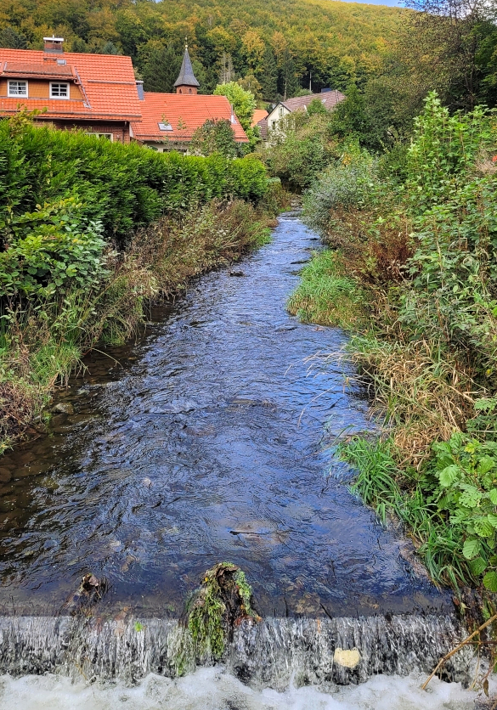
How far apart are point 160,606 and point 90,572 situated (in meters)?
0.58

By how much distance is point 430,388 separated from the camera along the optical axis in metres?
4.98

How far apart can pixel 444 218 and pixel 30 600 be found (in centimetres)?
491

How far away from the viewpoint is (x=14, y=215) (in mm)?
6161

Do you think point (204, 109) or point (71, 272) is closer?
point (71, 272)

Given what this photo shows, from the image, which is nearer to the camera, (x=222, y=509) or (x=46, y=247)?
(x=222, y=509)

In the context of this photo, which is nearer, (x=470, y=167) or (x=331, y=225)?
(x=470, y=167)

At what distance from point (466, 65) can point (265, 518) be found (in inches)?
902

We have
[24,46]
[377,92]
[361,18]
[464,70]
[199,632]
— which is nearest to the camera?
[199,632]

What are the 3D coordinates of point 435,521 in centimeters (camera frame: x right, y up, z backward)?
(140, -124, -412)

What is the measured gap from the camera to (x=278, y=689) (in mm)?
3210

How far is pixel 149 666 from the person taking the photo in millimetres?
3257

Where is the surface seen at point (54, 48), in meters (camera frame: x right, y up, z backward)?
(-11.31, 17.89, -30.19)

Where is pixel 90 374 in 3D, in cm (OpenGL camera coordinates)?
(-202, -25, -681)

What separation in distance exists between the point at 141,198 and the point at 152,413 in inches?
236

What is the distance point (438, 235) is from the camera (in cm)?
538

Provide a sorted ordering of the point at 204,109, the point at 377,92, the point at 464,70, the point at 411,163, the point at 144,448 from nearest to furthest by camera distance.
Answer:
the point at 144,448 → the point at 411,163 → the point at 464,70 → the point at 377,92 → the point at 204,109

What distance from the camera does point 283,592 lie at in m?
3.57

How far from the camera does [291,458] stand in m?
5.09

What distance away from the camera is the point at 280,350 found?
7.76m

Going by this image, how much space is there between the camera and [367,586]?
3.64m

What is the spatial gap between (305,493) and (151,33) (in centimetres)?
8668

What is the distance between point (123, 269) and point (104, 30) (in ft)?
254
